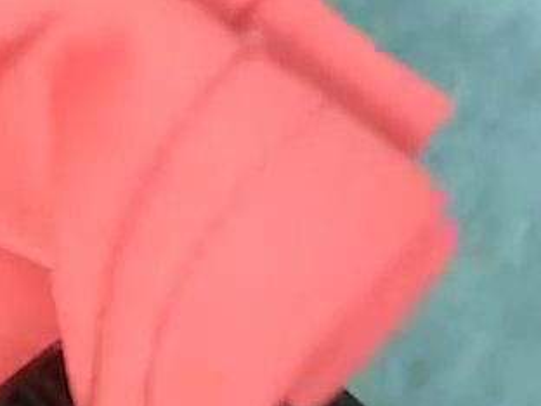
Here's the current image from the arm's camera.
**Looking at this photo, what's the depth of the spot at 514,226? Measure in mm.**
Depth: 150 mm.

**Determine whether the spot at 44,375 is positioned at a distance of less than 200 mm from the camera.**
Yes

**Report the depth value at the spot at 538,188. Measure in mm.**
It's roughly 147 mm from the lens.

